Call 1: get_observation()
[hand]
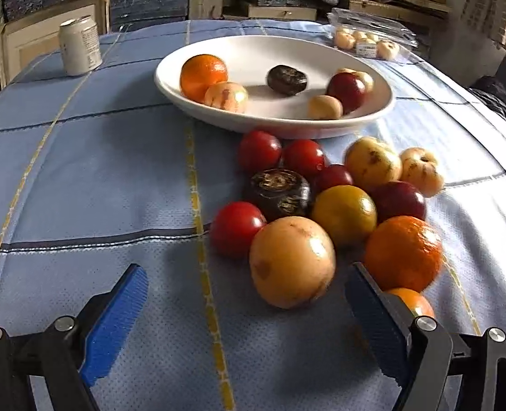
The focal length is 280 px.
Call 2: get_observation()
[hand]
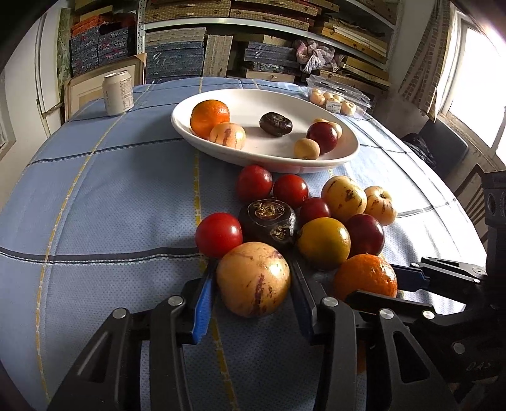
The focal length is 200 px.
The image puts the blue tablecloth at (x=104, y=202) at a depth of 14.7 cm.
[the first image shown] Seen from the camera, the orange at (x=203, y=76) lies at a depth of 22.7 cm.
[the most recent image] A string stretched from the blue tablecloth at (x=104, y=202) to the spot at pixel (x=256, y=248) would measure 15.4 cm.
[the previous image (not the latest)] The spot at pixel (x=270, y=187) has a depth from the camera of 16.9 cm.
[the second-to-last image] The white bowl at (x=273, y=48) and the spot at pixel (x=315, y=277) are 34.9 cm apart.
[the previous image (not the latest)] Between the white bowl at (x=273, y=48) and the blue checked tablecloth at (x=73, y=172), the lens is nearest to the blue checked tablecloth.
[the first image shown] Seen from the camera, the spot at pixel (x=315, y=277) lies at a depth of 12.0 cm.
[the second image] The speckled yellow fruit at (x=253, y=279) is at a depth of 9.3 cm.
